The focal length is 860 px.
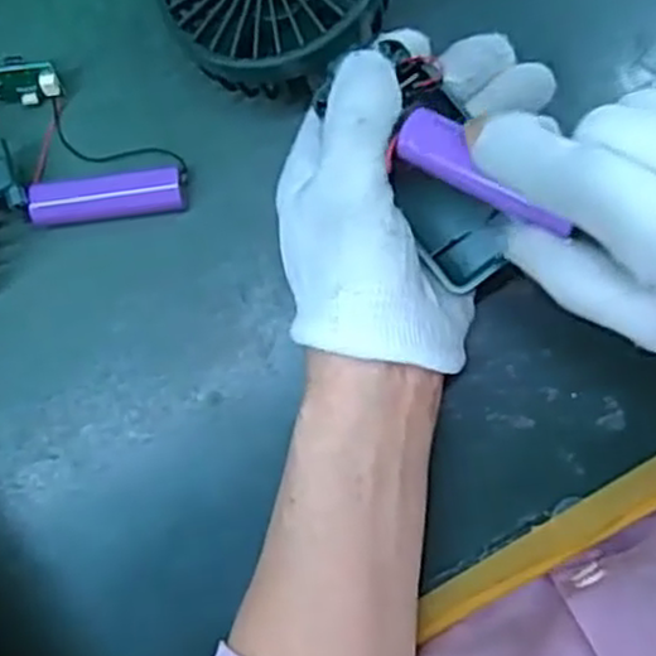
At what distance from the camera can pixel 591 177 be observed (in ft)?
0.85

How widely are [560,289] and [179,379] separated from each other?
163 mm

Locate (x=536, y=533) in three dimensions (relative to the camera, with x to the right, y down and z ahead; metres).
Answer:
(0.083, 0.083, 0.359)

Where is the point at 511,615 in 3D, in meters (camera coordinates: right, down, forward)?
(0.071, 0.114, 0.352)

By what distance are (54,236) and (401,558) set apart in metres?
0.20

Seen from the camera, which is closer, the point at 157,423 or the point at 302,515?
the point at 302,515

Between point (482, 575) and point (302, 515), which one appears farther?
point (482, 575)

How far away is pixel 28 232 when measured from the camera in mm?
373

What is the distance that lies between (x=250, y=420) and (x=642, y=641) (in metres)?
0.17

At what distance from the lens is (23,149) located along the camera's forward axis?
36.9 centimetres

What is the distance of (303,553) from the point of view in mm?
308

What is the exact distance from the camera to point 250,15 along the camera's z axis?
322 millimetres

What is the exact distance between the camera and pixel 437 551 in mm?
361

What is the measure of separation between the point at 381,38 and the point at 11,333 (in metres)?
0.20

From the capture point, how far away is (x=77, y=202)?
1.171 ft

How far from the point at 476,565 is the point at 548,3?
9.05 inches

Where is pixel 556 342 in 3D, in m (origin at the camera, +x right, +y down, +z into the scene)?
(0.090, 0.006, 0.360)

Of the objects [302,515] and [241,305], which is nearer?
[302,515]

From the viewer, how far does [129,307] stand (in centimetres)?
37.0

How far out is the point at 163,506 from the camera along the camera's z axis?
0.36m
